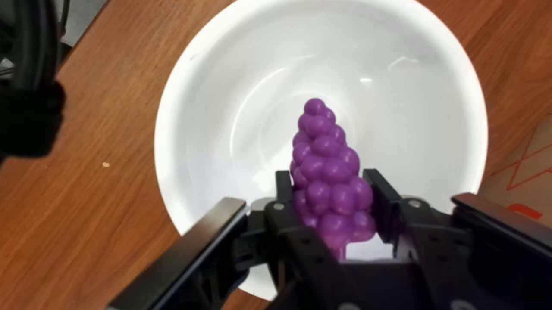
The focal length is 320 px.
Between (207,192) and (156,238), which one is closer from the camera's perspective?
(207,192)

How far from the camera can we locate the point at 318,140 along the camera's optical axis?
0.161 metres

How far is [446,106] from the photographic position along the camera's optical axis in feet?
0.682

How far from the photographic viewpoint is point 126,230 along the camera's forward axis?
0.862 ft

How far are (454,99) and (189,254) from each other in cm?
18.8

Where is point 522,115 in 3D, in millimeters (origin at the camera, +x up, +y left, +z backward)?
(33, -201, -260)

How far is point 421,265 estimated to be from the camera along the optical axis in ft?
0.281

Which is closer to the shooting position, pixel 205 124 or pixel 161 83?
pixel 205 124

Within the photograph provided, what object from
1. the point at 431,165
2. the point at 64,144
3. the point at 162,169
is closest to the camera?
the point at 162,169

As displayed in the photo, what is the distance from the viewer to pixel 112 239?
0.263m

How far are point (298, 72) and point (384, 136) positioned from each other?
8.4 cm

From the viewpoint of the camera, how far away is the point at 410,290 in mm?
85

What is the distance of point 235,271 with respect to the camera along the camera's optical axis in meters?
0.118

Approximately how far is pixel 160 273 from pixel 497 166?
0.926ft

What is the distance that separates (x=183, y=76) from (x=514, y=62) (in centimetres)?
25.5

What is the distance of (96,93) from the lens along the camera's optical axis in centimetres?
24.4

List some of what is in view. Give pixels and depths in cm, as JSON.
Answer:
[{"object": "grapes", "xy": [327, 167], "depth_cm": 15.1}]

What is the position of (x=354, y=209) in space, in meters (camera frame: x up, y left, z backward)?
(-0.024, -0.036, -0.145)
